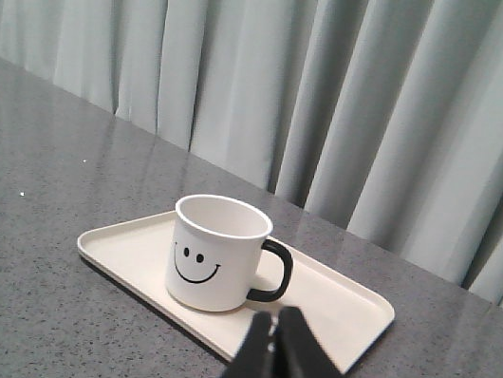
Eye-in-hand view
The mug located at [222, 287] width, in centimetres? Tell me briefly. A grasp on the mug located at [222, 287] requires a jaw opening of about 12 centimetres.
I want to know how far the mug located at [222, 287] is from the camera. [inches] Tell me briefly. The mug located at [222, 287] has a depth from the camera of 17 inches.
